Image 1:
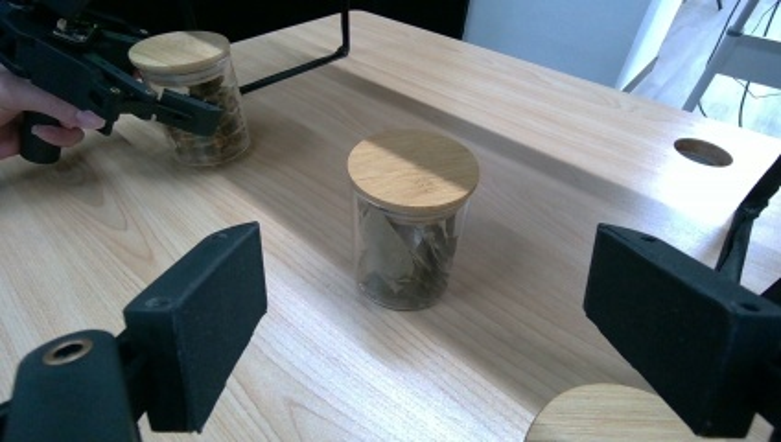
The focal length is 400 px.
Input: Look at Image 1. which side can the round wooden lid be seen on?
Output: left
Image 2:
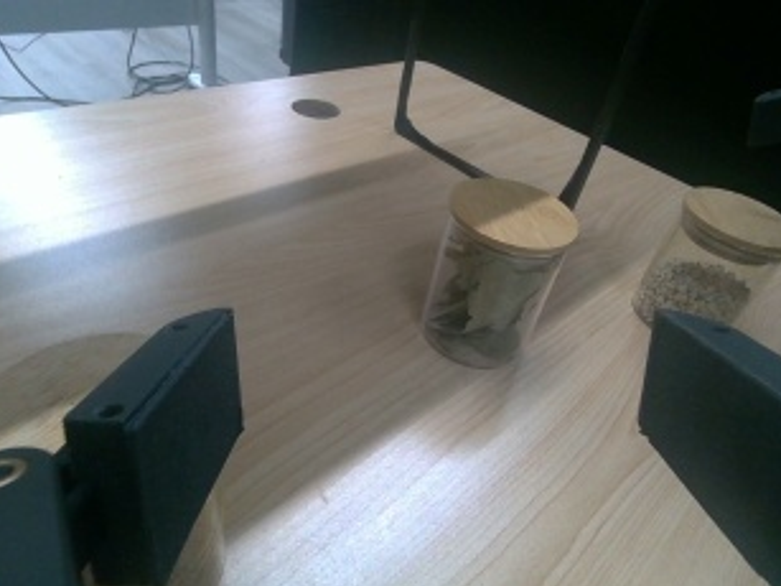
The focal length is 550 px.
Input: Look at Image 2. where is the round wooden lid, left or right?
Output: right
